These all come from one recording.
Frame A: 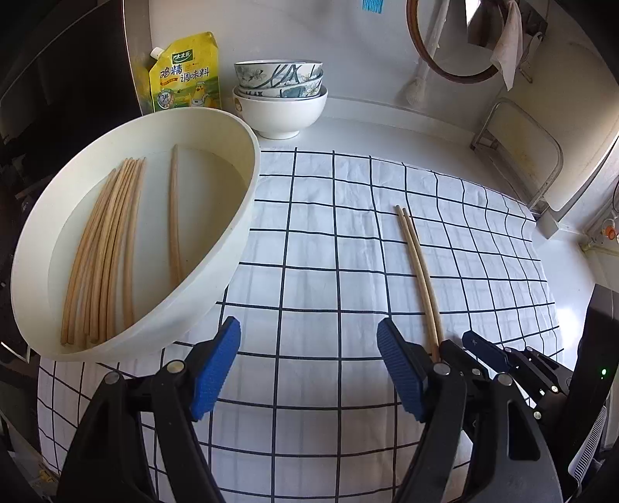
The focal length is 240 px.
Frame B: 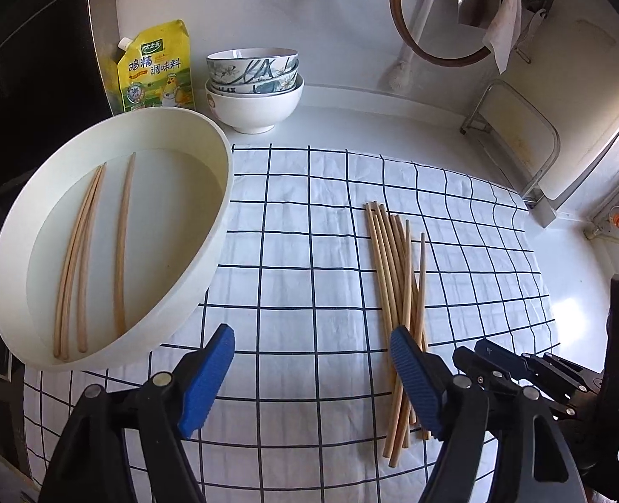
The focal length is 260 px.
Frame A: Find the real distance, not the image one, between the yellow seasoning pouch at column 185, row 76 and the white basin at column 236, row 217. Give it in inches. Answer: 13.8in
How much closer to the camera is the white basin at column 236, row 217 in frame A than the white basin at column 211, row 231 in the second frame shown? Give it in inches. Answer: 1.0in
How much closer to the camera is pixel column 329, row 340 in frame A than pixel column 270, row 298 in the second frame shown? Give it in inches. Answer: 1.8in
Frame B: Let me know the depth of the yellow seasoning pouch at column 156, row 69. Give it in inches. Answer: 11.1in
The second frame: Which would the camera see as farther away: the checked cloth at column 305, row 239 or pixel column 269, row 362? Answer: the checked cloth at column 305, row 239
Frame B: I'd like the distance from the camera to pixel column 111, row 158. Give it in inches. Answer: 10.0in
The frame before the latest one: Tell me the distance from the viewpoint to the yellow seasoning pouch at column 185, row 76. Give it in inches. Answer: 10.4in
